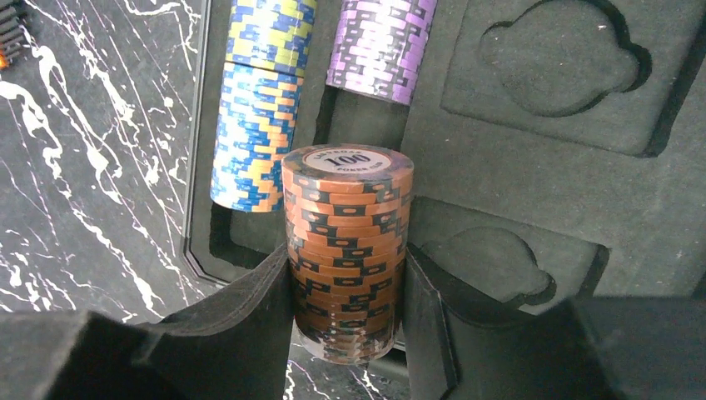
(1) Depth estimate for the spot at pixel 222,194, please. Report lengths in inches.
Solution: approximately 6.9 in
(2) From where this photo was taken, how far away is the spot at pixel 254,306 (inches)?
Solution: approximately 3.3 in
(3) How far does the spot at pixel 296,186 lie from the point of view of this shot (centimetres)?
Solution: approximately 10.0 cm
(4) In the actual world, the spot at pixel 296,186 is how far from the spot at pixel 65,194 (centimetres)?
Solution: approximately 28.3 cm
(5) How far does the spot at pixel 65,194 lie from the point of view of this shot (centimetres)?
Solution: approximately 28.5 cm
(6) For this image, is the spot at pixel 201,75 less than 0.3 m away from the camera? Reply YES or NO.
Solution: YES
